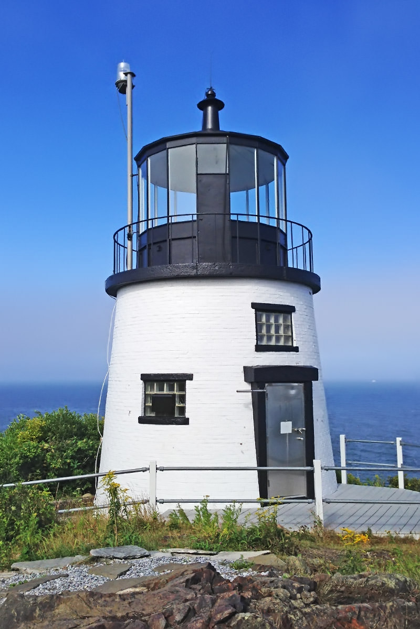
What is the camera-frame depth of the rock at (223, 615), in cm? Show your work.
Edges: (210, 622), (236, 610)
Physical span parallel to the image plane ~ 21.9 cm
Span in the image = sqrt((236 - 210)**2 + (622 - 610)**2) = 29 px
Focal length ~ 540 px
Depth = focal length * physical span / span in the image = 540 * 21.9 / 29 = 407.8 cm
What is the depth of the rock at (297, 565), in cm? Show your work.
Edges: (286, 558), (309, 573)
Physical span parallel to the image plane ~ 28.2 cm
Span in the image = sqrt((309 - 286)**2 + (573 - 558)**2) = 27 px
Depth = focal length * physical span / span in the image = 540 * 28.2 / 27 = 564.0 cm
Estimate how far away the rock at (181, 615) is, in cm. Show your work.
Edges: (167, 621), (190, 605)
Physical span parallel to the image plane ~ 21.3 cm
Span in the image = sqrt((190 - 167)**2 + (621 - 605)**2) = 28 px
Depth = focal length * physical span / span in the image = 540 * 21.3 / 28 = 410.8 cm
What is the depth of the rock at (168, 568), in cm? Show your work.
Edges: (154, 571), (183, 563)
Physical span parallel to the image plane ~ 31.0 cm
Span in the image = sqrt((183 - 154)**2 + (571 - 563)**2) = 30 px
Depth = focal length * physical span / span in the image = 540 * 31.0 / 30 = 558.0 cm
